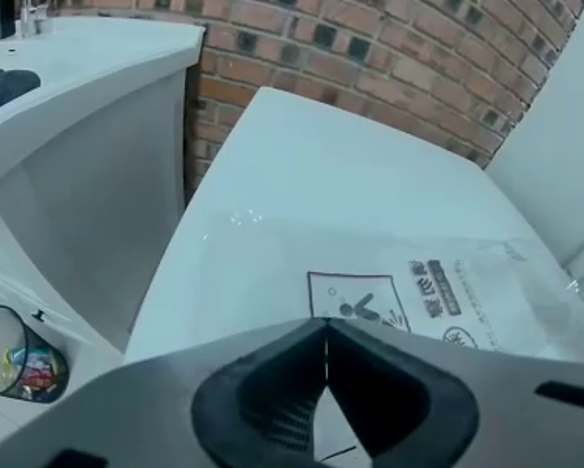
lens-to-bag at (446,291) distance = 18 cm.
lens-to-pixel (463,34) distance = 32 cm.
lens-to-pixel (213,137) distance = 57 cm.
